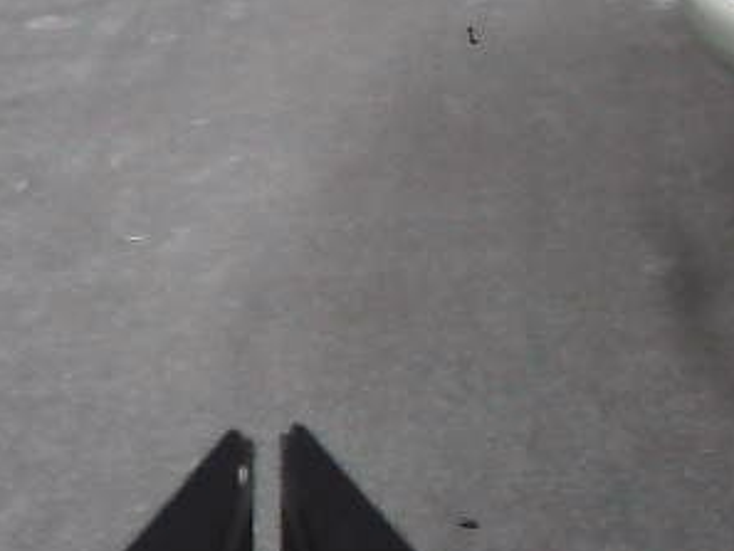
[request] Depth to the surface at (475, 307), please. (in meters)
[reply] Approximately 0.336m.
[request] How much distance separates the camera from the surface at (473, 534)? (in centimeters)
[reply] Approximately 27.2cm.
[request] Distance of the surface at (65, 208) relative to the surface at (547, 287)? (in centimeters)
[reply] Approximately 18.2cm.
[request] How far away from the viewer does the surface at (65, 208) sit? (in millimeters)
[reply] Approximately 410mm.
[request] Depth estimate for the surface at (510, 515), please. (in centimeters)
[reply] Approximately 27.5cm.
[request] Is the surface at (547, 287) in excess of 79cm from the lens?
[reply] No.
